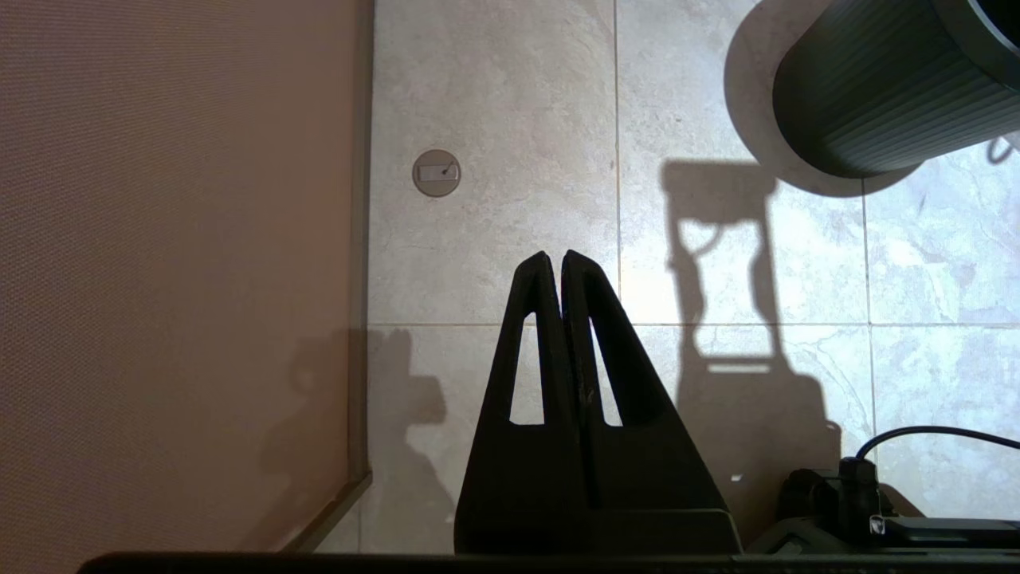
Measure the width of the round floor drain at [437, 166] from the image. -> Roughly 5.7cm.
